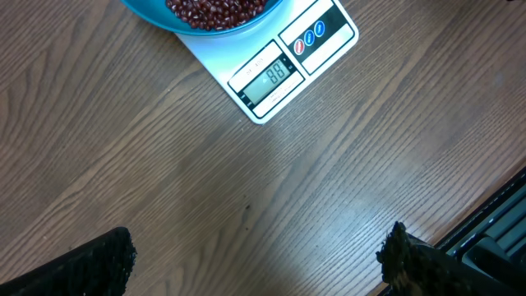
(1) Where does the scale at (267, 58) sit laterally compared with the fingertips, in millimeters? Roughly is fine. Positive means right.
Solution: 4
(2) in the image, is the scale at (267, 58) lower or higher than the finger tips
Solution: higher
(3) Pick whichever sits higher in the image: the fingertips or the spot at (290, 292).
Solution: the fingertips
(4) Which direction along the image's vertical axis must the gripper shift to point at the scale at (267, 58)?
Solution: up
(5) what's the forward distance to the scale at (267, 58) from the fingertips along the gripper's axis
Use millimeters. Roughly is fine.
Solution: 226
